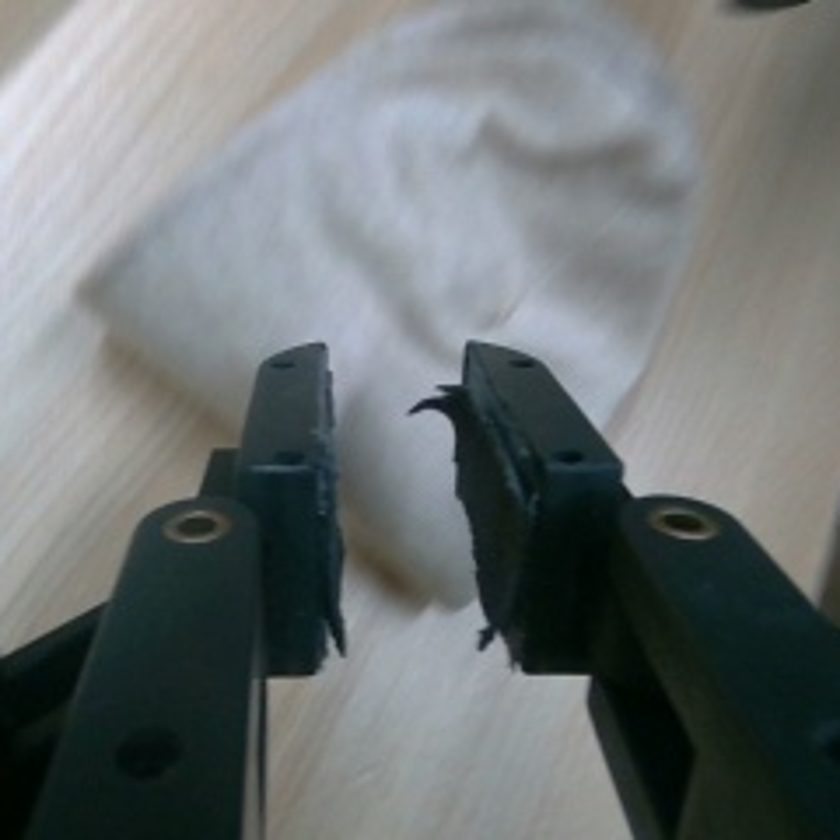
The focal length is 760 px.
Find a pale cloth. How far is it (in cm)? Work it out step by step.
Position in the image: (442, 264)
Endpoints: (279, 102), (621, 397)
Size in the image = √((621 - 279)² + (397 - 102)²) = 452 px
Physical size ≈ 9.8 cm
Depth = focal length × physical size / size in the image = 760 × 9.8 / 452 = 16.5 cm
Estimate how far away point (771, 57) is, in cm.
20.6
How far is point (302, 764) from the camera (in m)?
0.130
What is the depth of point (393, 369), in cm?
14.8
